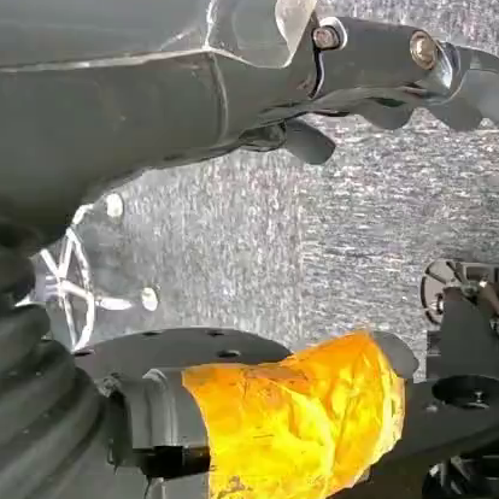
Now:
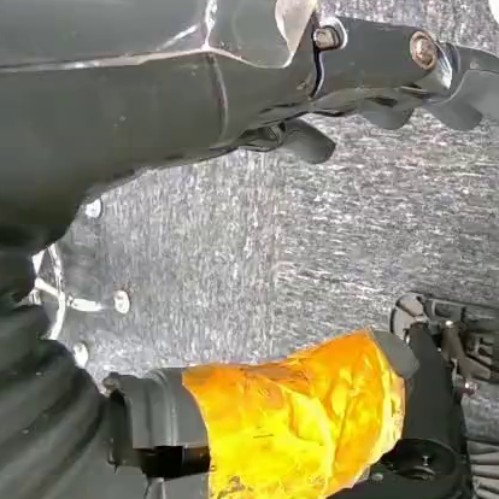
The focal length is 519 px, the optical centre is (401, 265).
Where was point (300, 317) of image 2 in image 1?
[328, 296]
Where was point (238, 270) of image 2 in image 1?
[262, 255]
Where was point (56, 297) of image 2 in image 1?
[84, 298]
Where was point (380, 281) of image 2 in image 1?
[407, 251]
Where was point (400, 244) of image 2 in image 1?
[426, 210]
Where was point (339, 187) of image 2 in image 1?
[359, 159]
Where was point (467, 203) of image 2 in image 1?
[491, 161]
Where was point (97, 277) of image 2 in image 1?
[123, 276]
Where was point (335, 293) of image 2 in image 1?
[362, 268]
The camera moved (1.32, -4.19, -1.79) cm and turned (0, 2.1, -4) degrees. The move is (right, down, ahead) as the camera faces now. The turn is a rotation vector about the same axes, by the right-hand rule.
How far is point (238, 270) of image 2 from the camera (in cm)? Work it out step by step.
In image 1: (262, 255)
Lens distortion: small
Corrected for the turn = (262, 255) rotated by (0, -2.1, 4) degrees = (242, 244)
Shift in y = 244 - 270 = -26 px
Pixels from centre = 244 - 265 = -21 px
Depth = (focal length * move down - pixels from centre * move ahead) / shift = (519 * (-4.19) - (-21) * (-1.79)) / (-26) = (-2174.61 - 37.59) / (-26) = -2212.2 / (-26) = 85.1 cm
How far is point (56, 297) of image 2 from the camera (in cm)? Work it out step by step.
In image 1: (84, 298)
Lens distortion: too large to triangulate
Depth ~ 107.2 cm
